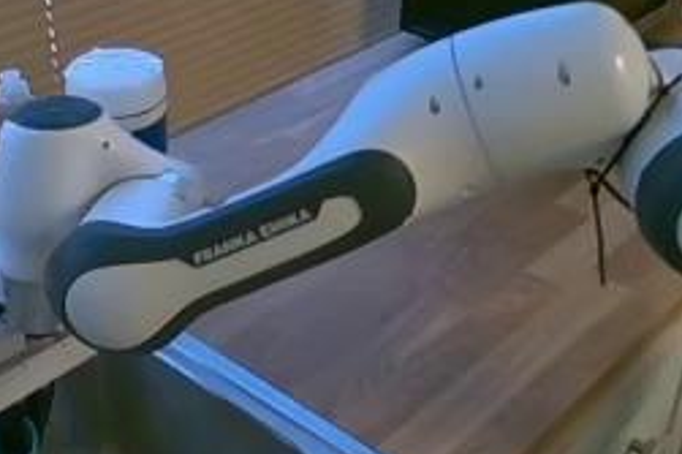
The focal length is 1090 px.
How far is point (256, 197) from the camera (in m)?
0.71
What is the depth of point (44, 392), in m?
0.94
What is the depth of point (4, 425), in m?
0.94
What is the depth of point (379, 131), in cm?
70.5
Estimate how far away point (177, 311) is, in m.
0.73
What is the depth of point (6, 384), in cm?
88.0
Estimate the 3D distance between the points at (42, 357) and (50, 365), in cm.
1.8
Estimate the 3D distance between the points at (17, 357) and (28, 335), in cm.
2.3
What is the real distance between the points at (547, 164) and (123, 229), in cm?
28.4
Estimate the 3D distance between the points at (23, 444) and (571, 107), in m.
0.54
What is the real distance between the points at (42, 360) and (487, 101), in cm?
42.8
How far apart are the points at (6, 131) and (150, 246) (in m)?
0.16
